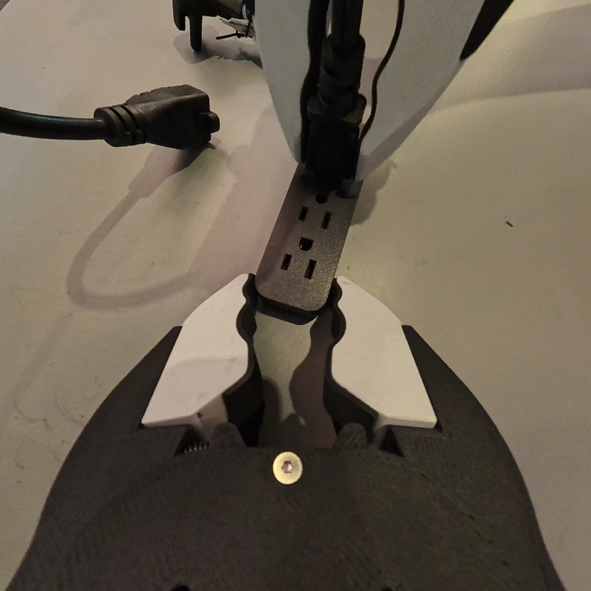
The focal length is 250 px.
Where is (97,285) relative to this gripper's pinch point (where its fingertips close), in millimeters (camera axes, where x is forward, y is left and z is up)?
(4, 118, -3)

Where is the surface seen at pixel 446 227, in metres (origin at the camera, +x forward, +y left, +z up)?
(0.156, -0.095, 0.043)

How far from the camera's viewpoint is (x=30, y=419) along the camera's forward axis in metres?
0.130

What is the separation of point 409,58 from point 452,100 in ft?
0.448

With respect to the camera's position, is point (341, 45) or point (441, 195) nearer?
point (341, 45)

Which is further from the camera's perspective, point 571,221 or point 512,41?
point 512,41

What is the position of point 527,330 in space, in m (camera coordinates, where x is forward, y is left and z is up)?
(0.141, -0.132, -0.020)

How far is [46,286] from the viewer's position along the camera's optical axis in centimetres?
14.8

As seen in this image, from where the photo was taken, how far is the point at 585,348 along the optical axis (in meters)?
0.138

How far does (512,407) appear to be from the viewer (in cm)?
13.1

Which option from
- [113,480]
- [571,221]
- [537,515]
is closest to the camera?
[113,480]

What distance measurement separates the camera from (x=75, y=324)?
0.142 metres

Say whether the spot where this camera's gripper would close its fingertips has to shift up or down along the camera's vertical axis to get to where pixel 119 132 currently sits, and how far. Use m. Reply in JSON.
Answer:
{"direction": "up", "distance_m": 0.072}

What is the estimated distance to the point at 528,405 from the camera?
0.131 m

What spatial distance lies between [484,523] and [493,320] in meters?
0.128

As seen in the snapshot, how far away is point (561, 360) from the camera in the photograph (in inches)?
5.38

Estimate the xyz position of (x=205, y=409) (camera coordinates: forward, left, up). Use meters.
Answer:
(0.065, 0.023, -0.030)

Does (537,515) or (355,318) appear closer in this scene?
(355,318)

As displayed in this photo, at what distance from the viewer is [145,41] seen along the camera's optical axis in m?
0.195

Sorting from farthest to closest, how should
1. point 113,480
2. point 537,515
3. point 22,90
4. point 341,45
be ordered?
point 22,90
point 537,515
point 341,45
point 113,480

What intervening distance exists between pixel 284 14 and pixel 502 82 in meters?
0.194

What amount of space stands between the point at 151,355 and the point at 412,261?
5.64 inches

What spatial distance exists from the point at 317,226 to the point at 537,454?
0.530ft

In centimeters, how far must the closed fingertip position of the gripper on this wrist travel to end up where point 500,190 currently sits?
14.9

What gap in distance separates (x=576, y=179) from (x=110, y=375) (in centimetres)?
31.2

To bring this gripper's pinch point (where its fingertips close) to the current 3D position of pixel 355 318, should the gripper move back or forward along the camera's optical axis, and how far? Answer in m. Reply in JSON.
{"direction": "back", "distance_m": 0.049}

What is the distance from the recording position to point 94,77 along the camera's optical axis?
7.34 inches
